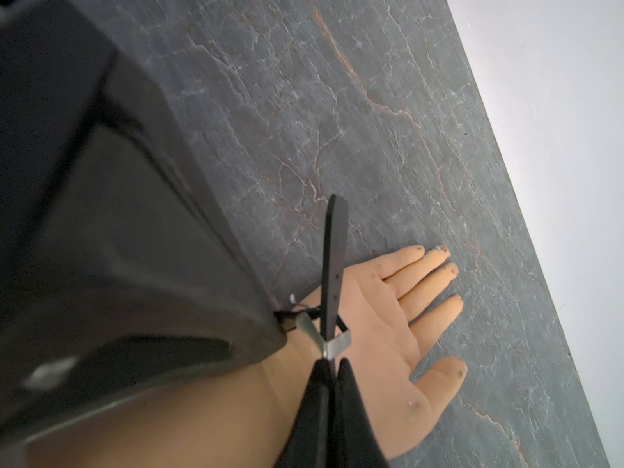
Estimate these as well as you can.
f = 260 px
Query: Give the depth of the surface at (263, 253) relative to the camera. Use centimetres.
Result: 15.3 centimetres
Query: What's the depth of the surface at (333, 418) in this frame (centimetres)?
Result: 7.5 centimetres
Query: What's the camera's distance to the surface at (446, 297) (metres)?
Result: 0.218 metres
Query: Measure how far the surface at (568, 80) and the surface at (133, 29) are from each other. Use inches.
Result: 14.2 inches
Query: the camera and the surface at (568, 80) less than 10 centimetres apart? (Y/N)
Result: N
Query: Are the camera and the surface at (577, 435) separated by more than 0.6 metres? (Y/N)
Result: N
